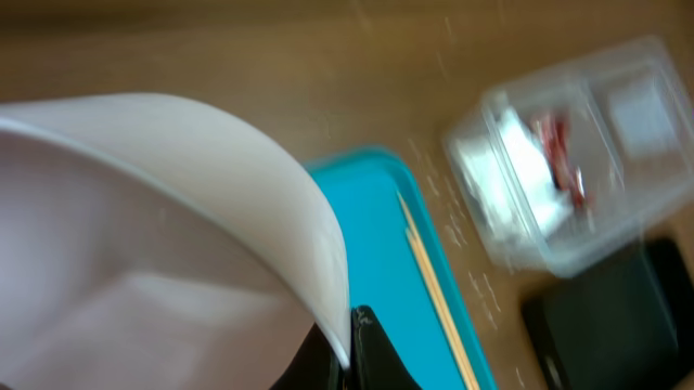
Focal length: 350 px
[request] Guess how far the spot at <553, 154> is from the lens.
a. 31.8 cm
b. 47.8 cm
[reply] b.
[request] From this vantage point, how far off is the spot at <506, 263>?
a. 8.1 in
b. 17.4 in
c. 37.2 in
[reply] b.
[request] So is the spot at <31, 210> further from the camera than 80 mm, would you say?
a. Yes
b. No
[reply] a.
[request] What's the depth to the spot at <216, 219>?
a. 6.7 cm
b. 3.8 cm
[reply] a.
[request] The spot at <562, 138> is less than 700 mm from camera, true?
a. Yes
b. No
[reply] a.
